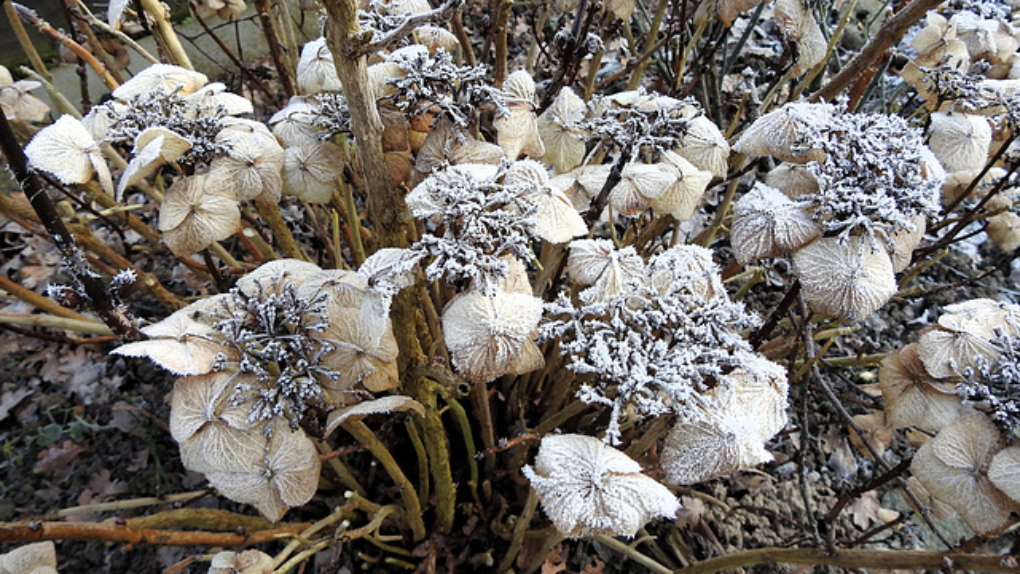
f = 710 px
Identify whichever of the surface at [147, 88] and the dried flower cluster at [273, 375] lies farther from the camera. Answer: The surface at [147, 88], by depth.
Which is nearest the camera out of the surface at [961, 125] and the surface at [311, 322]? Answer: That would be the surface at [311, 322].
Can you tell if the surface at [733, 407] is more than 40 cm away from the camera? Answer: nope
